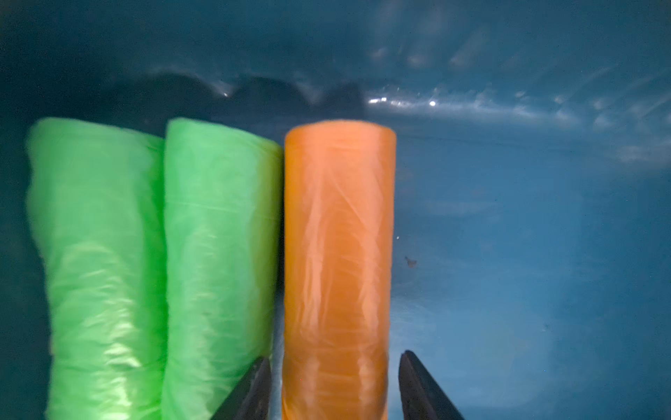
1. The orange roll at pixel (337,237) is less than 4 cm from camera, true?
No.
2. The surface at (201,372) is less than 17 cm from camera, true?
Yes.
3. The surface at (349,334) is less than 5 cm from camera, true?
No.
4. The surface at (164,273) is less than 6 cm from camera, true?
No.
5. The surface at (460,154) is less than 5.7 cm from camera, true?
No.
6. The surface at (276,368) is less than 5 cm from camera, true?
No.
